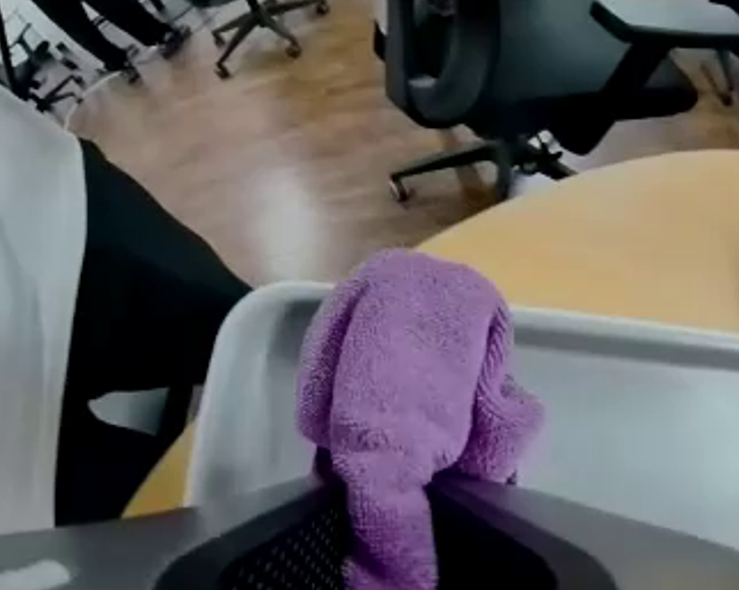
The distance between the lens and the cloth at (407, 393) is 10 cm.
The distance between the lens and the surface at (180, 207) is 120 cm.
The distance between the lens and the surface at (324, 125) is 118 cm.
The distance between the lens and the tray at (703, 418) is 9 cm.
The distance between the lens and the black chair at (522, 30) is 50 cm.
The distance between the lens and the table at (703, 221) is 13 cm.
